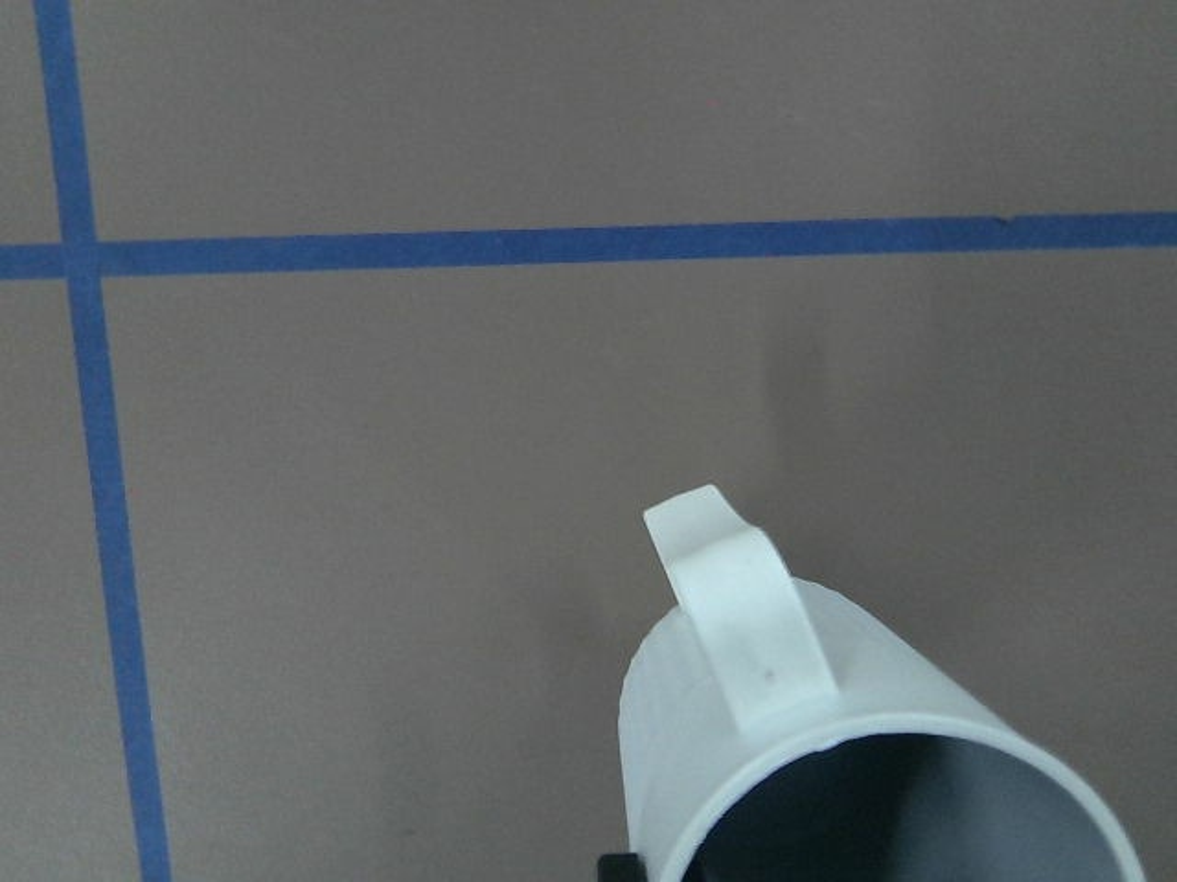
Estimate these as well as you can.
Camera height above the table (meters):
0.252
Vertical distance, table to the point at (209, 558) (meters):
0.000
